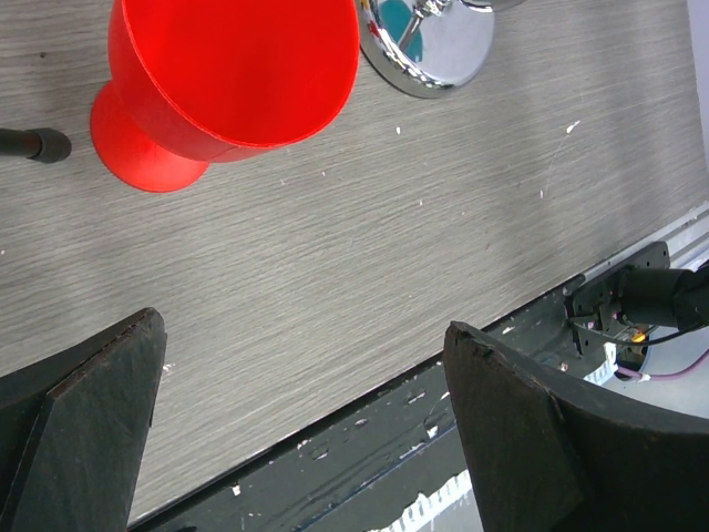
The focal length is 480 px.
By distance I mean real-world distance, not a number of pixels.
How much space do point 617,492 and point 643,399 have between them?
63.8 cm

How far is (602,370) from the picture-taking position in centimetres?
55.9

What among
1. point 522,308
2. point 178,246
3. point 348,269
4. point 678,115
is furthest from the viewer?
point 678,115

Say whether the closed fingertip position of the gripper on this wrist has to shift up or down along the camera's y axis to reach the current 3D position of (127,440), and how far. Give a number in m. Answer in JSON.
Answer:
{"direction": "down", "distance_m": 0.024}

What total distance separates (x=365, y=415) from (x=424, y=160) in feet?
0.704

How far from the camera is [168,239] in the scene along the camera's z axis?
293mm

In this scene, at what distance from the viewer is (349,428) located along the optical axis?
1.218ft

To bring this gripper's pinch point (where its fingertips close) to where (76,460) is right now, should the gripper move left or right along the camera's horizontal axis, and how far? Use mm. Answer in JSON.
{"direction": "left", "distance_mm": 38}

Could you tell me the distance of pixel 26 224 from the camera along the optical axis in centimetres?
24.9

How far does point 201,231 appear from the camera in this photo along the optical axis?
0.304m

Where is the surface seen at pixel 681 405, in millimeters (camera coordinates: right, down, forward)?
(428, 183, 659)

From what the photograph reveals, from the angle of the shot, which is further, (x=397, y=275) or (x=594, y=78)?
(x=594, y=78)

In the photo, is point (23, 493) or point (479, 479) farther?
point (479, 479)

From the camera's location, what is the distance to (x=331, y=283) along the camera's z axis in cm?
36.0

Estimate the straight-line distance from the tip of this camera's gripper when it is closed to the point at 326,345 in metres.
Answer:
0.214

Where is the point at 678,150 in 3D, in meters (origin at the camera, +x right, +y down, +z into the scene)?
(0.416, -0.149, 0.647)

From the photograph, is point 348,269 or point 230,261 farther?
point 348,269

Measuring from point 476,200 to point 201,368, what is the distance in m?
0.282

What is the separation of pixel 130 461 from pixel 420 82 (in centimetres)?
35.1

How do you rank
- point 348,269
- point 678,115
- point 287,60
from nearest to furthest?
1. point 287,60
2. point 348,269
3. point 678,115

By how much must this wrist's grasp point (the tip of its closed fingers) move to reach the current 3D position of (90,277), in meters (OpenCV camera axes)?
(-0.139, -0.012, 0.119)

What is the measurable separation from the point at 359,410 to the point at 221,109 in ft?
0.822

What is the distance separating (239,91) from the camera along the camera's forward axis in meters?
0.215

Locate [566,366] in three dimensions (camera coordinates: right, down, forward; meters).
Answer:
(0.223, 0.106, 0.522)

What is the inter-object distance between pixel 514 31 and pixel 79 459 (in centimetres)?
50.6

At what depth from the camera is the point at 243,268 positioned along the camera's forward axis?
32.1cm

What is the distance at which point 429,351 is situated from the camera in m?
0.416
